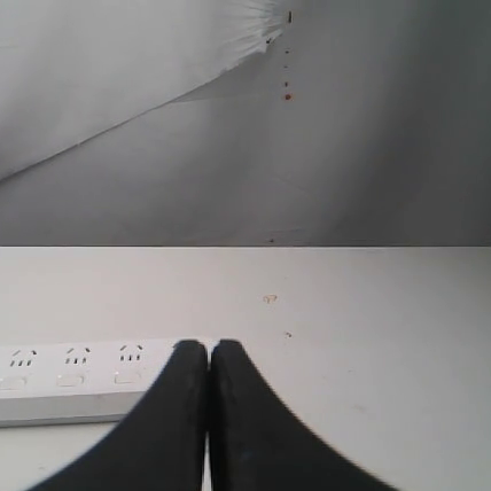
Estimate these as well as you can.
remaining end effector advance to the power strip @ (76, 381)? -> 24.9 cm
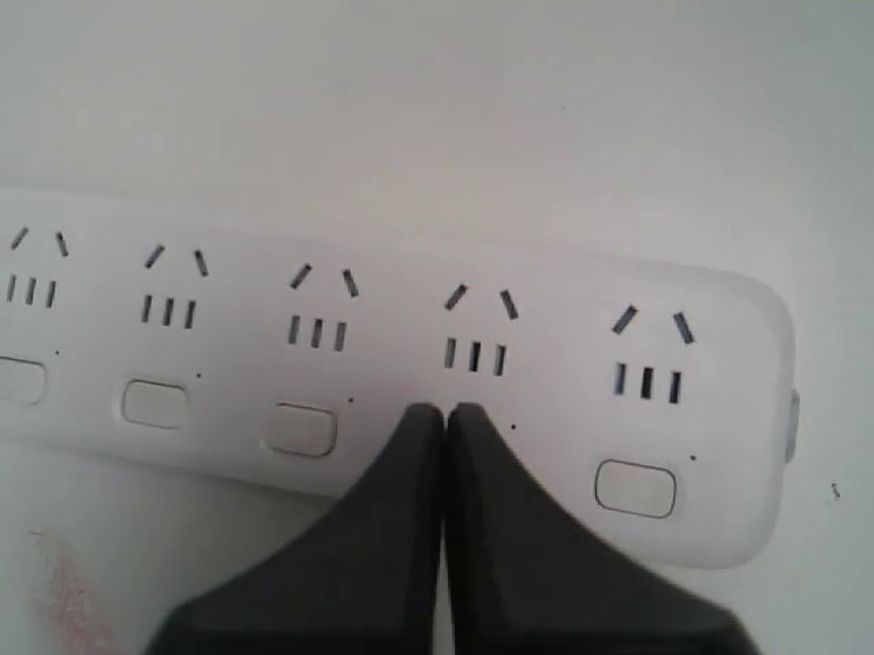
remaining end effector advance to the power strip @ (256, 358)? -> 5.5 cm
